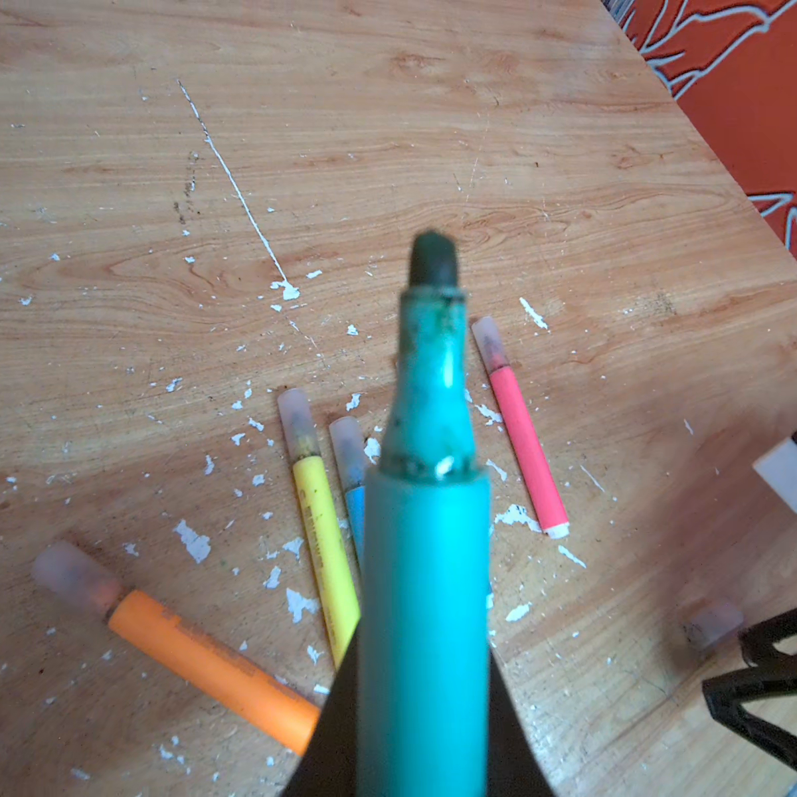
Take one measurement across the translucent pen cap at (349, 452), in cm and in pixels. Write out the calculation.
Actual span ~ 3.6 cm
Edge pixels: (342, 417), (357, 486)
Apparent span = sqrt((357 - 342)**2 + (486 - 417)**2) = 71 px
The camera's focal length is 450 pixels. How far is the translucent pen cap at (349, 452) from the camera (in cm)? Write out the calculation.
Depth = focal length * actual span / apparent span = 450 * 3.6 / 71 = 22.8 cm
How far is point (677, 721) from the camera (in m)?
0.238
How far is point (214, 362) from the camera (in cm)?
24.0
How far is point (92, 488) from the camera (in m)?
0.200
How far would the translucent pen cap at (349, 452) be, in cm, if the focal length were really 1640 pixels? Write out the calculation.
Depth = focal length * actual span / apparent span = 1640 * 3.6 / 71 = 83.2 cm
